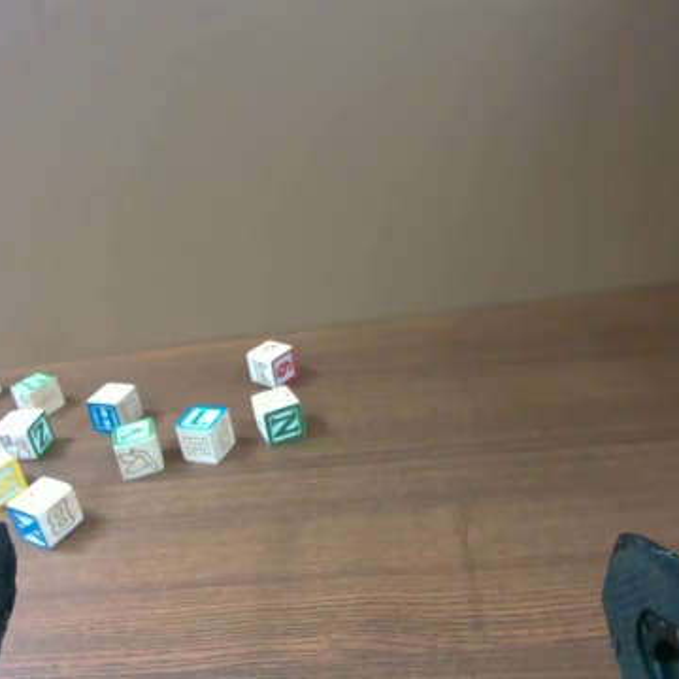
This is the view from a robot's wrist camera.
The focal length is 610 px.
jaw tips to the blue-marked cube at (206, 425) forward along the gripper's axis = 301 mm
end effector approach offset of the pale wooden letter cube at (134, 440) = 296 mm
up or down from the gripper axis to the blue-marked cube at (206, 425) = down
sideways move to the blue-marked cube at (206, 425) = 77 mm to the left
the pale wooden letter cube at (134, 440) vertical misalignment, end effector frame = 179 mm down
